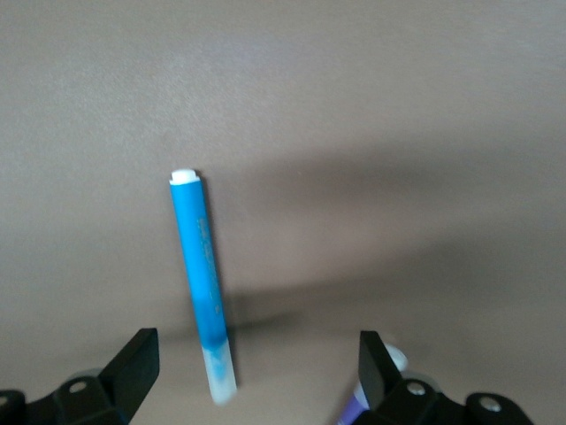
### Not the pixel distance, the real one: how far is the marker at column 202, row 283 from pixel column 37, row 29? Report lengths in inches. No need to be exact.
6

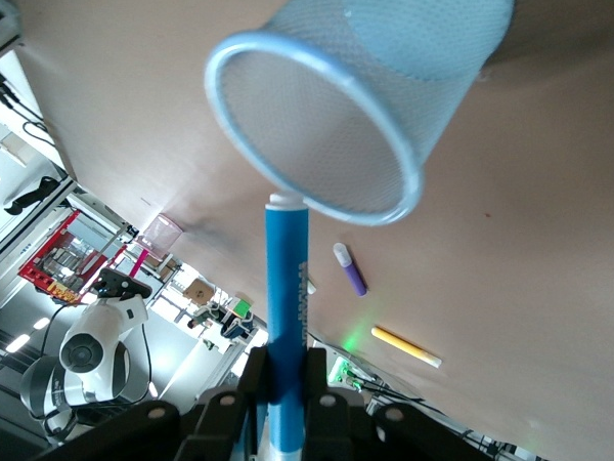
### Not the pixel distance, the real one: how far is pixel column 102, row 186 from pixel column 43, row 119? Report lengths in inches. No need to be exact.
15

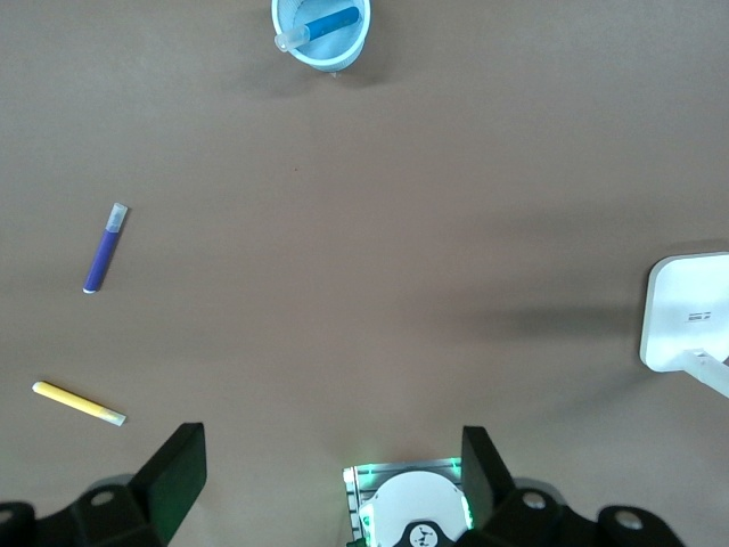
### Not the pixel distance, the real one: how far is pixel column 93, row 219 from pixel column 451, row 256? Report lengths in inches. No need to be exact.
18

